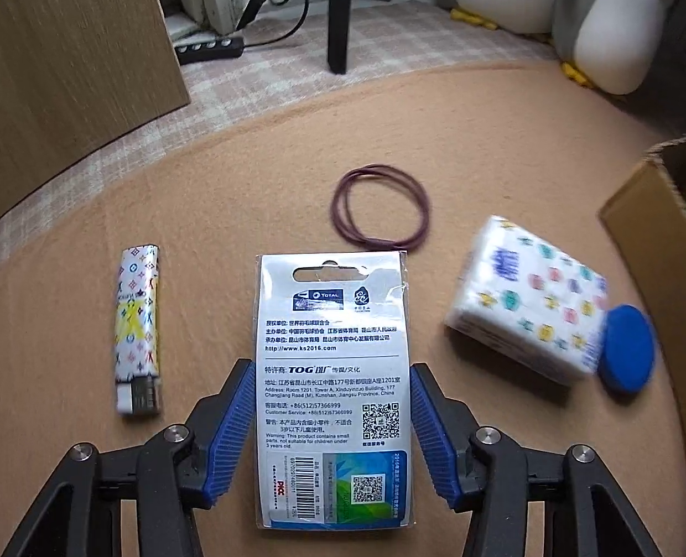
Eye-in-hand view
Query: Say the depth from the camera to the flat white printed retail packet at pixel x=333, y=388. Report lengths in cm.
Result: 11.5 cm
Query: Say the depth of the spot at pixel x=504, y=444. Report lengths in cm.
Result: 7.2 cm
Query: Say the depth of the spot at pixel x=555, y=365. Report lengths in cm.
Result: 12.3 cm
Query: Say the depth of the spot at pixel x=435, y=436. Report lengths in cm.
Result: 8.4 cm
